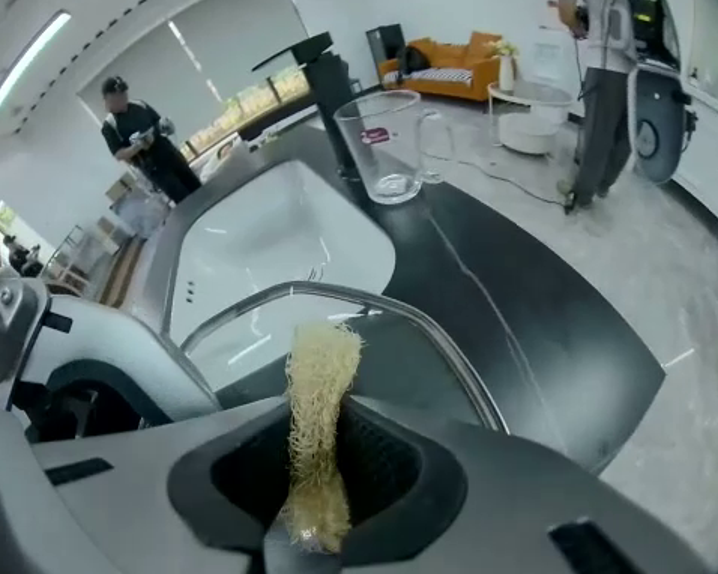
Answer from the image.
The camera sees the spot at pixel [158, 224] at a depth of 2.678 m.
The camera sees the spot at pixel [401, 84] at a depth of 2.439 m.
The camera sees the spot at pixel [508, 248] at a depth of 0.174 m.
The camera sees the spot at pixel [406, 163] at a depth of 0.200 m.
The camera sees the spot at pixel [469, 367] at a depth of 0.130 m.
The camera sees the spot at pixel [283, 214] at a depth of 0.479 m.
